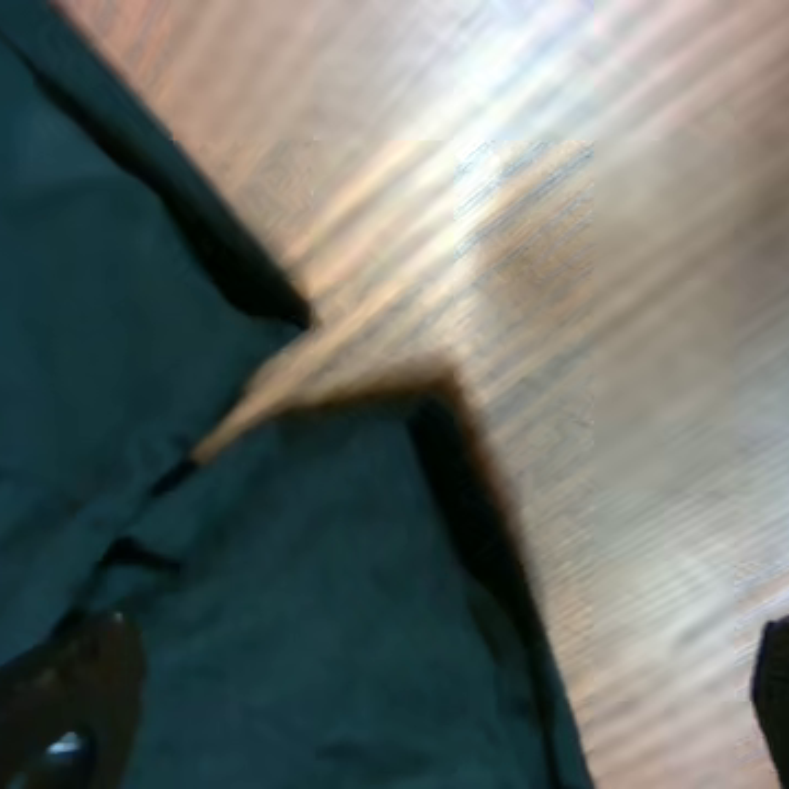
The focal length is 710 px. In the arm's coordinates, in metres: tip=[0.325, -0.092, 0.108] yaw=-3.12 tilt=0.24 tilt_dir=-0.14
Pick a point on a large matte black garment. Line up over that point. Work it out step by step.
Large matte black garment: pixel (27, 307)
Spot straight below the gripper: (548, 363)
Gap right in the image ≈ -0.170 m
Gap up in the image ≈ 0.005 m
Image right, in the arm's axes = (cos(yaw), sin(yaw)) = (cos(-3.12), sin(-3.12)) = (-1.000, -0.022)
Image up, in the arm's axes = (-sin(yaw), cos(yaw)) = (0.022, -1.000)
Move = gap right · image right + gap up · image up = -0.170 · (-1.000, -0.022) + 0.005 · (0.022, -1.000) = (0.170, -0.001) m
Goal = tip + move = (0.325, -0.092) + (0.170, -0.001) = (0.495, -0.093) m
Distance to move = √(0.170² + (-0.001)²) = 0.170 m
Already lined up (within 0.02 m)? 0.170 ≥ 0.02, so no
